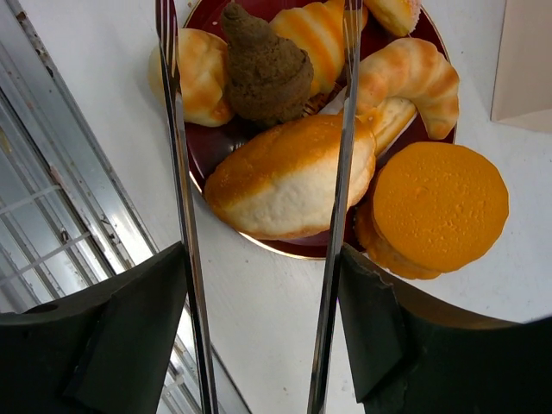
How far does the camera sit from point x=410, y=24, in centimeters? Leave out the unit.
32.0
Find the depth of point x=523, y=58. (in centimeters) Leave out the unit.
37.6
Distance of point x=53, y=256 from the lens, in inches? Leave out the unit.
11.8
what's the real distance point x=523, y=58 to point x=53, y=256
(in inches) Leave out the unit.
20.8
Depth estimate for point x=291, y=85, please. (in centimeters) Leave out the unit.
25.1
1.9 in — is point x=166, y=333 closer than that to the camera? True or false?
false
